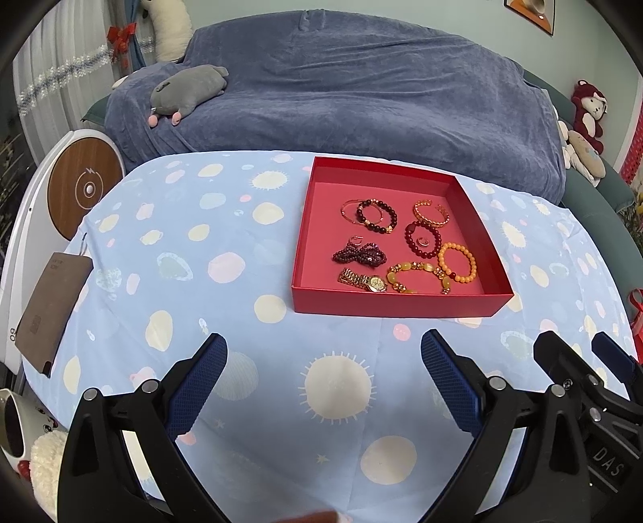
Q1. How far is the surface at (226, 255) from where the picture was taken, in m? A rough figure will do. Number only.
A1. 0.30

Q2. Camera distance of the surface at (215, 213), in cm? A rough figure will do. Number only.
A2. 35

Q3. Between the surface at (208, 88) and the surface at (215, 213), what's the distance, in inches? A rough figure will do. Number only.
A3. 38

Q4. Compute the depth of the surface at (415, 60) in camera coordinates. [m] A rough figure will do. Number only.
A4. 0.88

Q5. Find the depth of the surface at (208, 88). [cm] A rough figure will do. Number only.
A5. 87

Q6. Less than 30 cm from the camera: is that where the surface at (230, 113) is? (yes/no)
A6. no

